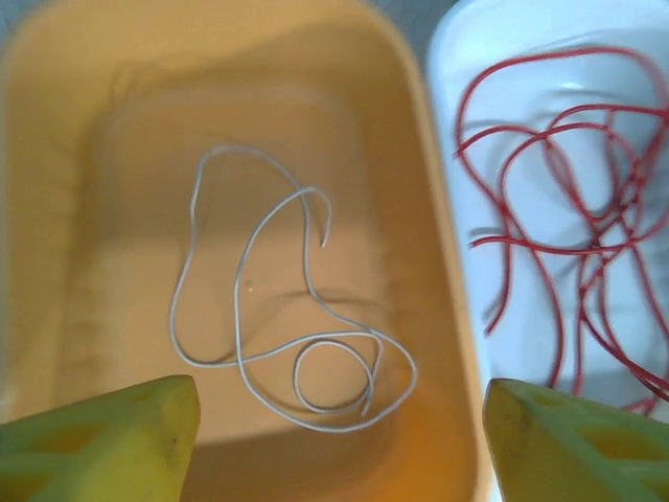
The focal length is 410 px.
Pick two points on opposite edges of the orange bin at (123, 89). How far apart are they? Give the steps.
Physical size ≈ 16.0 cm
Edge pixels: (8, 256), (452, 246)
Size in the image = √((452 − 8)² + (256 − 246)²) = 444 px
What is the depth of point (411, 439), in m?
0.19
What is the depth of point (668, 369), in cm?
23.0
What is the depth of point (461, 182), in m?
0.24
